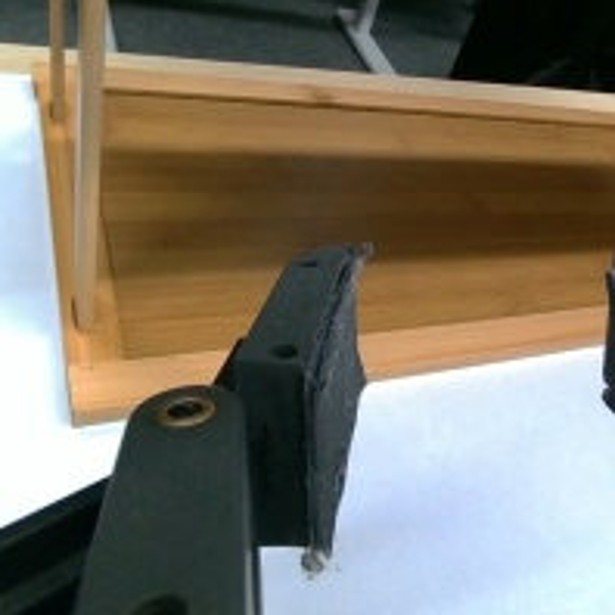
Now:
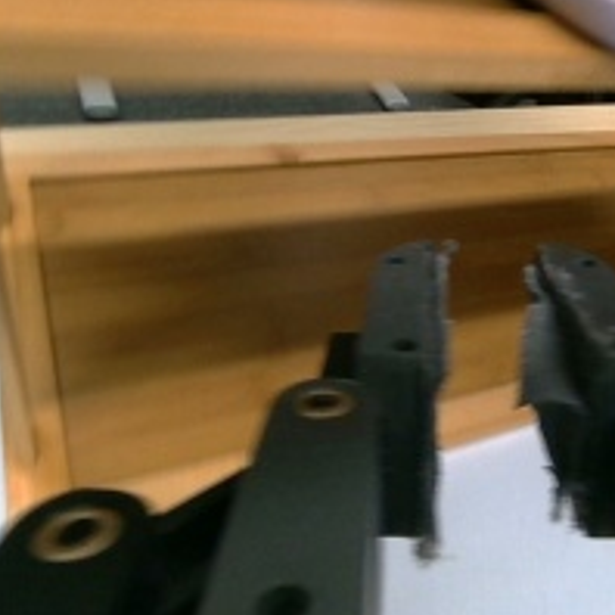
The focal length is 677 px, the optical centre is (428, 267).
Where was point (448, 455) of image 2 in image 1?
[469, 370]
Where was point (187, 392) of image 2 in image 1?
[230, 287]
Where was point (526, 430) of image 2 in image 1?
[540, 358]
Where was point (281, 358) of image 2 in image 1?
hidden
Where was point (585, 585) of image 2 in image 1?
[592, 492]
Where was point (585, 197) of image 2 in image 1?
[598, 167]
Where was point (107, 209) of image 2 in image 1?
[152, 122]
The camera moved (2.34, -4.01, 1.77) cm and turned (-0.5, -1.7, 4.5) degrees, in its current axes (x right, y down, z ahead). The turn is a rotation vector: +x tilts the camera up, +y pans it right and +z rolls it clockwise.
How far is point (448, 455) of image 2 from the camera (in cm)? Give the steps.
Match in image 1: (469, 370)
Lens distortion: small
Corrected for the turn = (469, 370) rotated by (0.5, 1.7, -4.5) degrees = (497, 360)
Disparity in y = 360 − 455 = -95 px
Pixels from centre = 360 − 267 = 93 px
Depth = (focal length × move down − pixels from centre × move ahead) ÷ disparity = (677 × (-4.01) − 93 × 1.77) ÷ (-95) = (-2714.77 − 164.61) ÷ (-95) = -2879.38 ÷ (-95) = 30.3 cm
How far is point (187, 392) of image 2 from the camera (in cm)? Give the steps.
Match in image 1: (230, 287)
Lens distortion: small
Corrected for the turn = (230, 287) rotated by (0.5, 1.7, -4.5) degrees = (254, 296)
Disparity in y = 296 − 392 = -96 px
Pixels from centre = 296 − 267 = 29 px
Depth = (focal length × move down − pixels from centre × move ahead) ÷ disparity = (677 × (-4.01) − 29 × 1.77) ÷ (-96) = (-2714.77 − 51.33) ÷ (-96) = -2766.1 ÷ (-96) = 28.8 cm
